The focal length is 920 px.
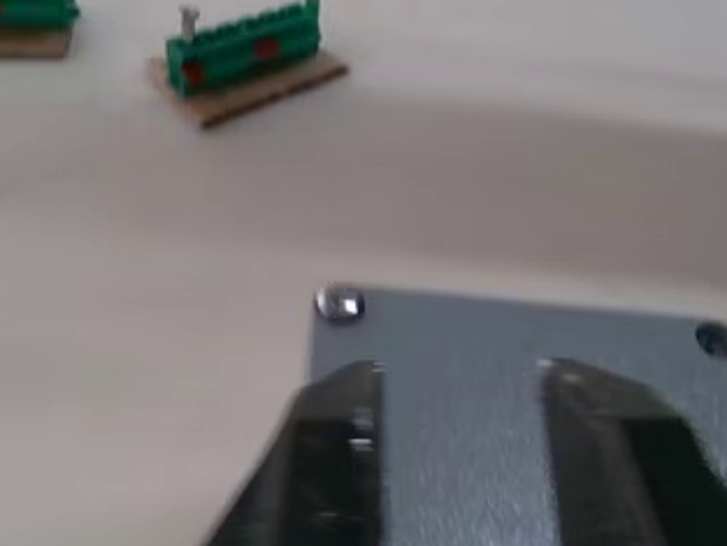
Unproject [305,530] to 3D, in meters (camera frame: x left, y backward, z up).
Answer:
(0.004, -0.068, -0.019)

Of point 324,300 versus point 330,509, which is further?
point 324,300

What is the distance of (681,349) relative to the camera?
0.15 meters

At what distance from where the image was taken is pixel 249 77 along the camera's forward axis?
25.6 centimetres

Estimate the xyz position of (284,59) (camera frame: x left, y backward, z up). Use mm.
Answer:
(22, -261, 60)

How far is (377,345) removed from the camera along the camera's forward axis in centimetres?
14.1

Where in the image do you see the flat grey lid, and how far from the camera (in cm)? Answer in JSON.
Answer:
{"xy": [468, 482], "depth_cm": 12.4}

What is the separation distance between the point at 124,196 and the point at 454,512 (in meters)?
0.14

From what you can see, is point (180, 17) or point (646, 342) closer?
point (646, 342)

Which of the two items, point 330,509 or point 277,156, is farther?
point 277,156

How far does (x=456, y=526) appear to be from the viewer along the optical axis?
11.8 cm

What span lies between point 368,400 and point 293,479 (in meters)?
0.02

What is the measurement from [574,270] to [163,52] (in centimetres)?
13.2

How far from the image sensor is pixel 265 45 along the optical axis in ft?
0.83

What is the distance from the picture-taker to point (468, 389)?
0.14 metres

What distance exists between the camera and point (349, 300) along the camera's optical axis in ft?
0.48

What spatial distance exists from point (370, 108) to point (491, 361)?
0.444 feet

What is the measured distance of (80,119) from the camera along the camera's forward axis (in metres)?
0.24
